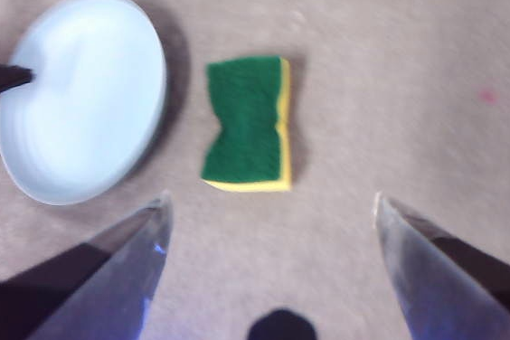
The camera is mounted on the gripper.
[request] How big is the gap between the gripper tips and the plate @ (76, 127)?
[reply] approx. 33.3 centimetres
[request] Should the hand be moved left or right to match up with the sponge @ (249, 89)?
[reply] left
[request] In the direction the gripper is pointing, how far off is the sponge?
[reply] approx. 18.6 centimetres
